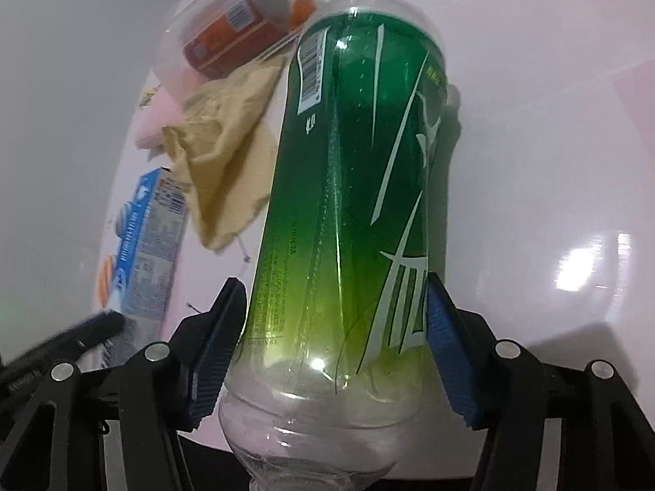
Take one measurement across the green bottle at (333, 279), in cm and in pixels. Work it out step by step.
Real size: about 5.4 cm
Edges: (258, 264), (425, 298)
Apparent size = sqrt((425 - 258)^2 + (298 - 264)^2) = 170 px
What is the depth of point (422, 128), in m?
0.117
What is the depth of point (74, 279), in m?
0.368
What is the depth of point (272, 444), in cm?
7.5
